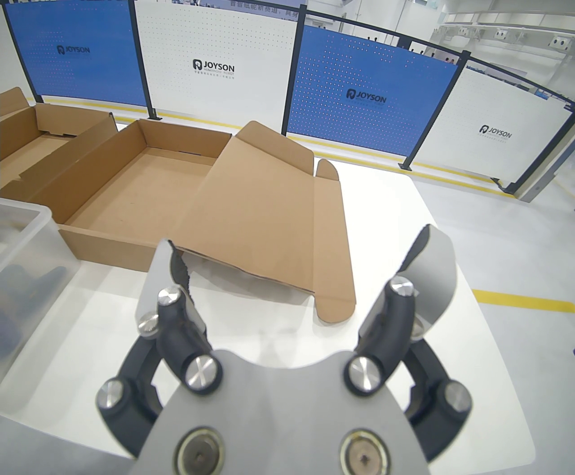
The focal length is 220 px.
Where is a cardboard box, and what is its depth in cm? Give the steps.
Position in the image: (254, 210)
Opposite edges: (71, 166), (346, 236)
Size in the image = sqrt((346 - 71)**2 + (236 - 166)**2) = 284 px
Real size ~ 48.8 cm
Depth = focal length * real size / size in the image = 220 * 48.8 / 284 = 37.8 cm
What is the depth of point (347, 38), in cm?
175.7
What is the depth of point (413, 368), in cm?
7.6
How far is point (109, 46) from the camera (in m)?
1.903
